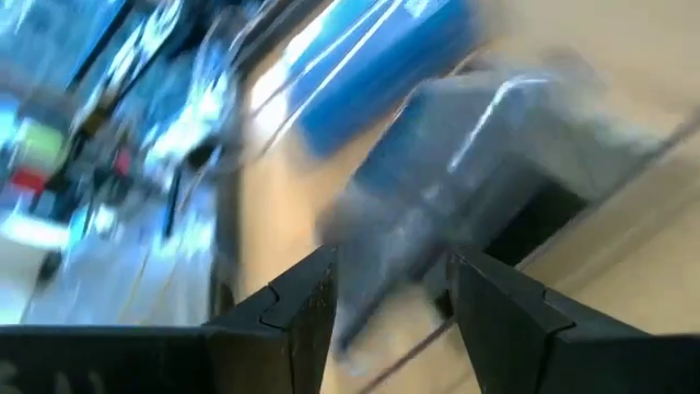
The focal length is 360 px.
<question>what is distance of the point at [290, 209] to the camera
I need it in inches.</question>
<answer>13.0 in</answer>
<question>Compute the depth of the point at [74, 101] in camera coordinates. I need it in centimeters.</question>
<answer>293.6 cm</answer>
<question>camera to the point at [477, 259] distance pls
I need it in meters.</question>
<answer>0.092 m</answer>
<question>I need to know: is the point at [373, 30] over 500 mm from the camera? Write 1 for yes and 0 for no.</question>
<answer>0</answer>
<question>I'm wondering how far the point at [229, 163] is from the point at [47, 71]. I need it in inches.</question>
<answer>144.3 in</answer>
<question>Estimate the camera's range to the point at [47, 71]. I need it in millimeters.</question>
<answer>2961 mm</answer>
